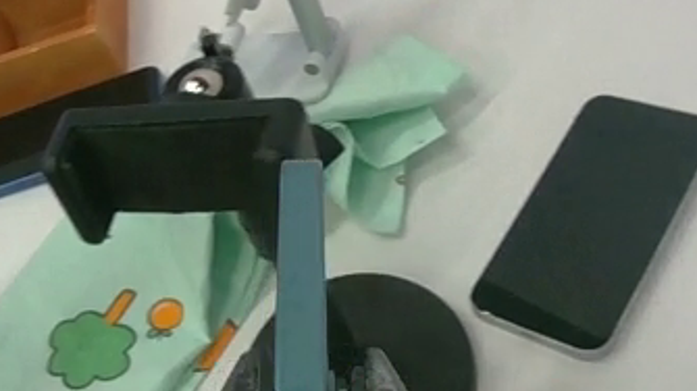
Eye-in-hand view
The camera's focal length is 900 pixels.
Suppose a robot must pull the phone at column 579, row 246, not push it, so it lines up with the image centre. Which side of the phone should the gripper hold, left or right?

left

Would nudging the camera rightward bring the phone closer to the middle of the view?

yes

